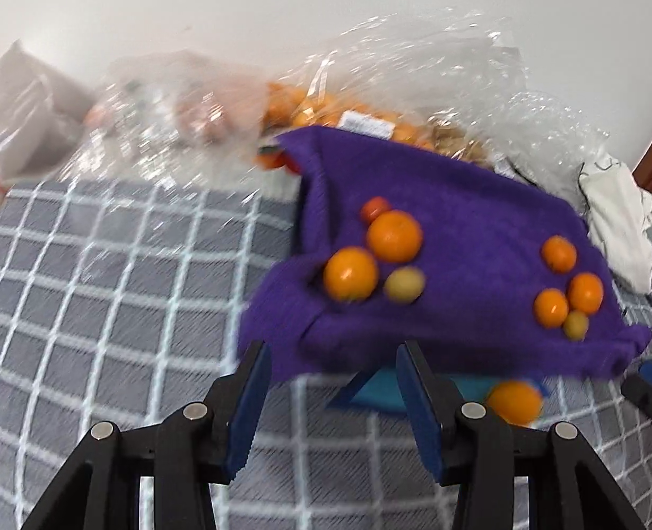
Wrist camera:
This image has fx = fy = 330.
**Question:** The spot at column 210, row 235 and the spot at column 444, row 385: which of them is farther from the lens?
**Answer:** The spot at column 210, row 235 is the more distant one.

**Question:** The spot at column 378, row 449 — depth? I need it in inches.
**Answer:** I'd say 6.4 inches.

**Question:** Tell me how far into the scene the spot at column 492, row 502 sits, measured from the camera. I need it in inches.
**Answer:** 1.7 inches, roughly.

